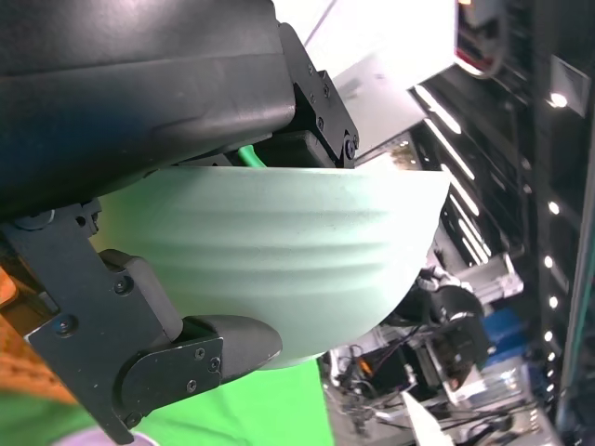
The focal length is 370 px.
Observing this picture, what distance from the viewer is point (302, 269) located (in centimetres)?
10.1

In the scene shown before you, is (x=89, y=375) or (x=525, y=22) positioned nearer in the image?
(x=89, y=375)

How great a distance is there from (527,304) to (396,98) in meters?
5.58

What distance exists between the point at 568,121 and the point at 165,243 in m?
4.66

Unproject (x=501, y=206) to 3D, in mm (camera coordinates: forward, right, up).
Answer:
(5590, 3048, 265)

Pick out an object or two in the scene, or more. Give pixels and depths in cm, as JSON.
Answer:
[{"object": "bowl", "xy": [280, 251], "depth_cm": 9.6}]

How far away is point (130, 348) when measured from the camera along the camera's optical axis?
0.07 metres

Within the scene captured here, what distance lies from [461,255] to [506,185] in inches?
50.08

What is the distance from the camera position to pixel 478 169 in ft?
18.10

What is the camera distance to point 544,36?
3.48 meters

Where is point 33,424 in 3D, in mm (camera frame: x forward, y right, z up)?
(279, -209, -155)

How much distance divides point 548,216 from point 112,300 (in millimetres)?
5701

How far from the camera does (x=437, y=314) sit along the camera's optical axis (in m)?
1.86

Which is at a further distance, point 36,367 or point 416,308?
point 416,308

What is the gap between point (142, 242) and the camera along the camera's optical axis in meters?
0.09

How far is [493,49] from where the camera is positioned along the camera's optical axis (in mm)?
4232

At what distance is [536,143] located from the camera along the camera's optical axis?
4297mm

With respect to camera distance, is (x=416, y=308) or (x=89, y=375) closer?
(x=89, y=375)
